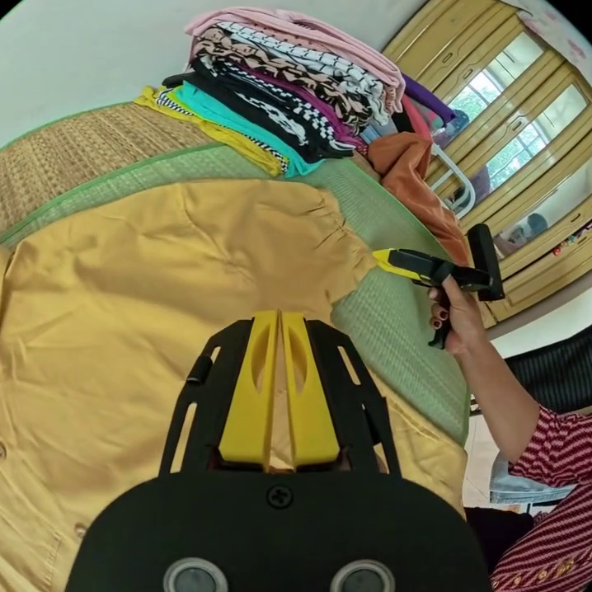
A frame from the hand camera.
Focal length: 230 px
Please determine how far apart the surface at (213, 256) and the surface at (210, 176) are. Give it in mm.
176
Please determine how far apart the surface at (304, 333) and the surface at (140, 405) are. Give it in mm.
152
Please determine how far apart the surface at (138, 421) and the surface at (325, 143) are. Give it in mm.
451
